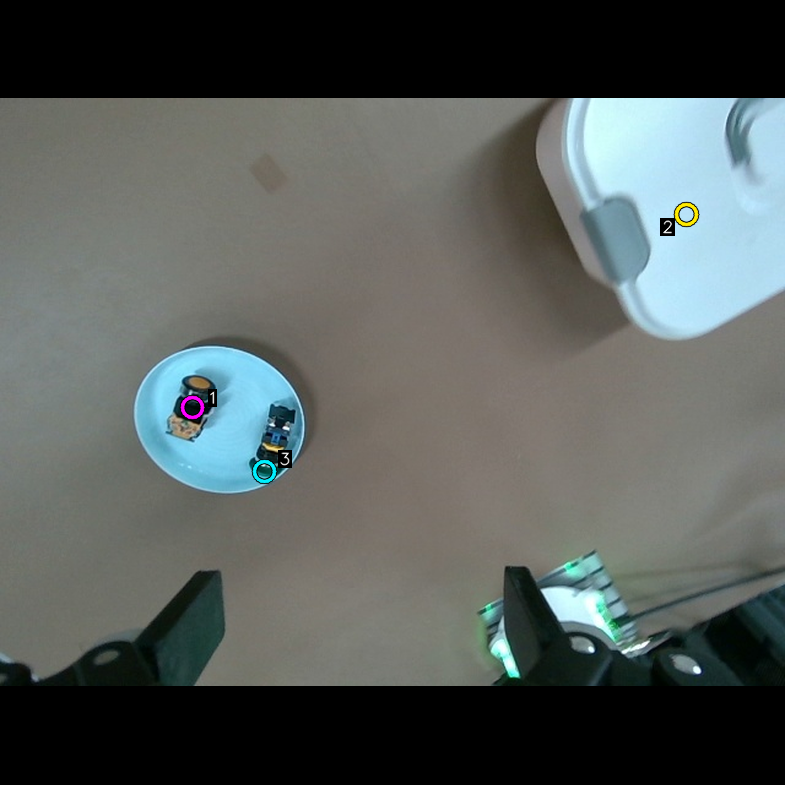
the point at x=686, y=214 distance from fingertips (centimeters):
36
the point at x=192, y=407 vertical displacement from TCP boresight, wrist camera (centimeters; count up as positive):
2
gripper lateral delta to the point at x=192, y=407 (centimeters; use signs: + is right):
-21
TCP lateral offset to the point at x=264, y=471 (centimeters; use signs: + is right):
-14
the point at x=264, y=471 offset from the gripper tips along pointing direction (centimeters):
38
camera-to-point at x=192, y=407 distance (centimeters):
51
